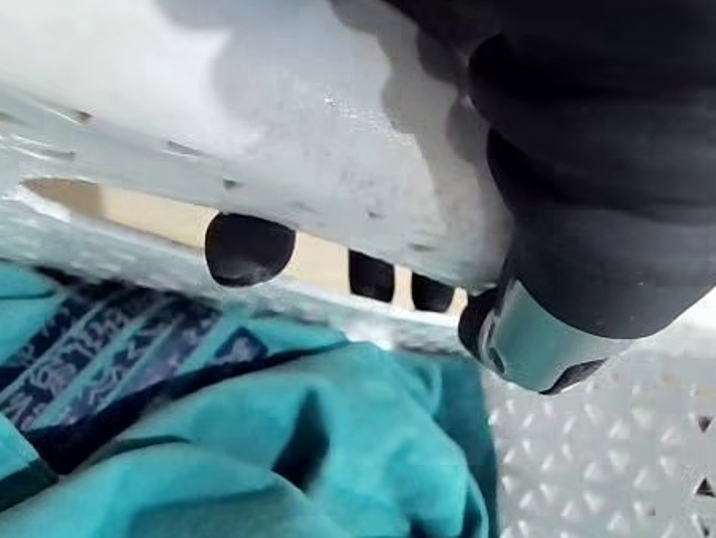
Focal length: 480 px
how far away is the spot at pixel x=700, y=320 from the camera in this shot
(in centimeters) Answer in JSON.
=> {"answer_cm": 12.9}
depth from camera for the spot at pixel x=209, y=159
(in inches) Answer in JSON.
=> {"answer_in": 2.8}
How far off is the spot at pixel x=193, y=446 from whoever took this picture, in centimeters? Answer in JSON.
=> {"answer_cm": 14.0}
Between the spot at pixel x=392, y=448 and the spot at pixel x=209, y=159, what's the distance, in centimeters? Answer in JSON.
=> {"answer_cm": 12.9}
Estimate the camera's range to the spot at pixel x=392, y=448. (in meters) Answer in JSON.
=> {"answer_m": 0.169}
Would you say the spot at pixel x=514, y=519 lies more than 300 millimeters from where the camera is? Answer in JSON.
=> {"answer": false}
